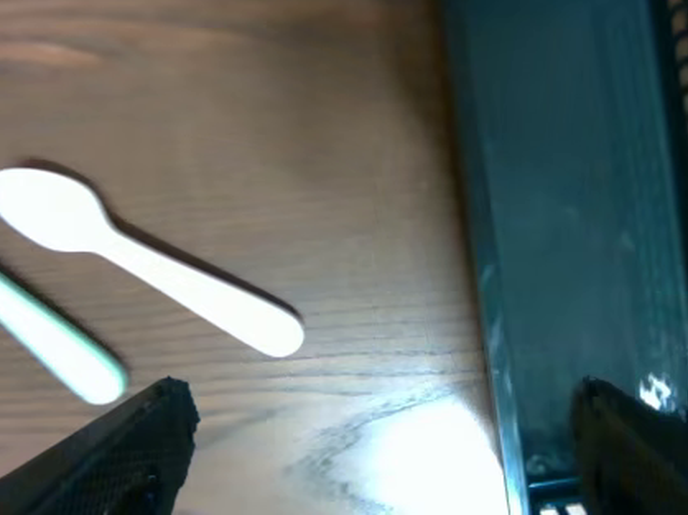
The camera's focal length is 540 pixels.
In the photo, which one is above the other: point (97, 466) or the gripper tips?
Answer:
the gripper tips
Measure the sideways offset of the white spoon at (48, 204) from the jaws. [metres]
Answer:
0.16m to the left
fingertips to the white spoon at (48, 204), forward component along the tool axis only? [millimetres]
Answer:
163mm
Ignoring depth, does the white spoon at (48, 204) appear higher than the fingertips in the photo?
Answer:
yes
